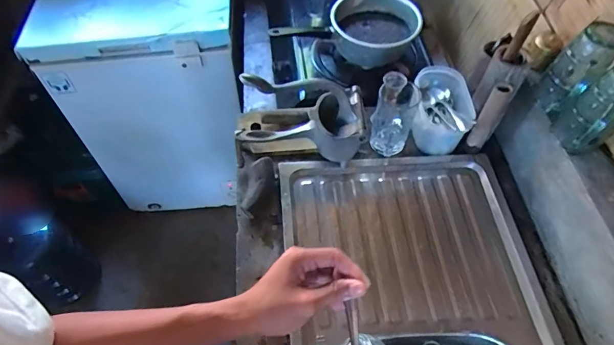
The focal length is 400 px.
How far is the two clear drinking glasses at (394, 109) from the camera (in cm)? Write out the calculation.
Edge pixels: (405, 76), (380, 155)
Actual size ~ 16.0 cm
Size in the image = sqrt((405 - 380)**2 + (155 - 76)**2) = 83 px
Depth = focal length * actual size / size in the image = 400 * 16.0 / 83 = 77.1 cm
